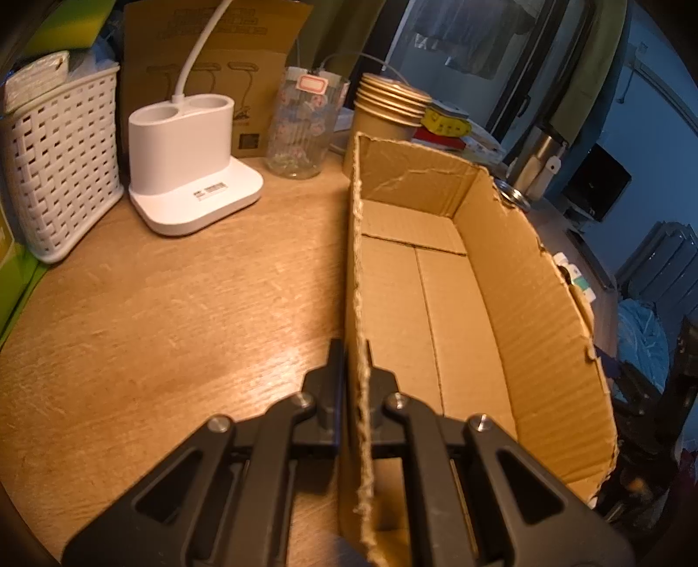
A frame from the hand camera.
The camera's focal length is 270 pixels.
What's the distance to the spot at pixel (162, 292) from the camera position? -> The spot at pixel (162, 292) appears at a camera distance of 13.0 centimeters.
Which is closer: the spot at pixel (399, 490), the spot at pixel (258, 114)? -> Looking at the spot at pixel (399, 490) and the spot at pixel (258, 114), what sits nearer the lens is the spot at pixel (399, 490).
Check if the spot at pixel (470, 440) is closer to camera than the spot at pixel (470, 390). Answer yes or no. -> Yes
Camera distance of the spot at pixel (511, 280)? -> Seen from the camera, the spot at pixel (511, 280) lies at a depth of 16.8 centimeters.
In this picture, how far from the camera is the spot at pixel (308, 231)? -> The image puts the spot at pixel (308, 231) at a depth of 19.9 centimeters.
